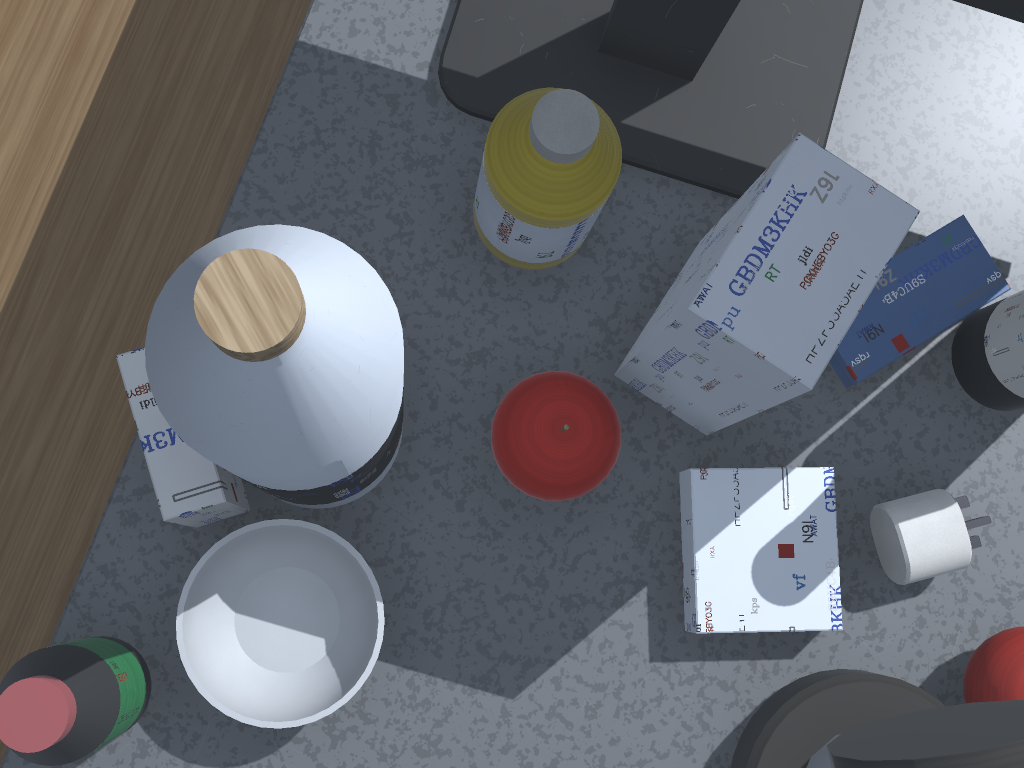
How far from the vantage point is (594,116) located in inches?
21.53

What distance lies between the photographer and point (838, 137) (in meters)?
0.71

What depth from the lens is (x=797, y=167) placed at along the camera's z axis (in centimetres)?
51.3

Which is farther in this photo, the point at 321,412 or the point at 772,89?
the point at 772,89

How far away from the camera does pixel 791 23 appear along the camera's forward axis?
2.306ft

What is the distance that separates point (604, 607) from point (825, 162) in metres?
0.27

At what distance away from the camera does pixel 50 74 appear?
91.8cm

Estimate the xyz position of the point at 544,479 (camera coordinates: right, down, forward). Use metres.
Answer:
(0.016, 0.047, 0.611)

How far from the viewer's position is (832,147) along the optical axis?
70.5cm

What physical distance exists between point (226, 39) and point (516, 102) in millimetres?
838

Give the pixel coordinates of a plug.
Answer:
[924,535]

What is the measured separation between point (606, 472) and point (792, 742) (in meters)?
0.16

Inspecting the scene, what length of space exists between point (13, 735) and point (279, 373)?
239mm

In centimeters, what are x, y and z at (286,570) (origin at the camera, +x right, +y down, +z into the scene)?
(-11.6, 9.6, 64.0)

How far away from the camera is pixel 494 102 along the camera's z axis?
0.68 metres

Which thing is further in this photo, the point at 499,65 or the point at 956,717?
the point at 499,65

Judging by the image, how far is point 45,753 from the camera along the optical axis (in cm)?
53.1
